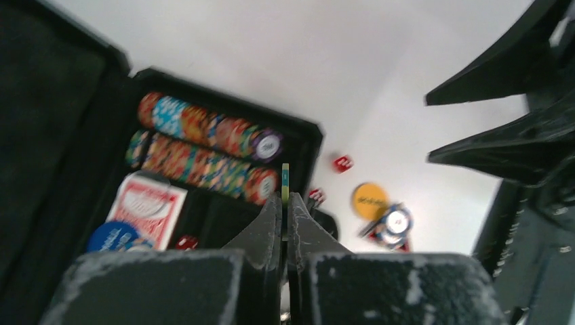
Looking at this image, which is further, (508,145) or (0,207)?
(0,207)

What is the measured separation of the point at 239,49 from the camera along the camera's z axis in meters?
0.387

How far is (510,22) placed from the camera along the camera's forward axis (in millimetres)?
486

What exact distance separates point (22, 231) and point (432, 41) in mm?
556

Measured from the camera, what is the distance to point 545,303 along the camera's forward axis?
385 millimetres

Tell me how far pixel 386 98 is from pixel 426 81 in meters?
0.076

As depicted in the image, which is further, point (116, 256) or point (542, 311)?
point (542, 311)

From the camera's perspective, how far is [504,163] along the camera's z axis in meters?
0.220

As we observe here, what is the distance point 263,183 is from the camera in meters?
0.325

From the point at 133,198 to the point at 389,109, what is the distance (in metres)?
0.343

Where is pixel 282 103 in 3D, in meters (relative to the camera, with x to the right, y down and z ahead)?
(-0.008, -0.079, 0.383)

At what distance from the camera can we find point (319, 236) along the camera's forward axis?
0.088 meters

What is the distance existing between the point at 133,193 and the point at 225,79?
0.178 meters

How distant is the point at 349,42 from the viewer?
421mm

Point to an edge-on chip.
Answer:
(285,177)

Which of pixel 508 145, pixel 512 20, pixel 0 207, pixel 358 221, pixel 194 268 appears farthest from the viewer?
pixel 512 20

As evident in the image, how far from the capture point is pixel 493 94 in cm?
24.9

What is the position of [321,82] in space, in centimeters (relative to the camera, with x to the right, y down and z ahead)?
(4.5, -11.1, 39.9)
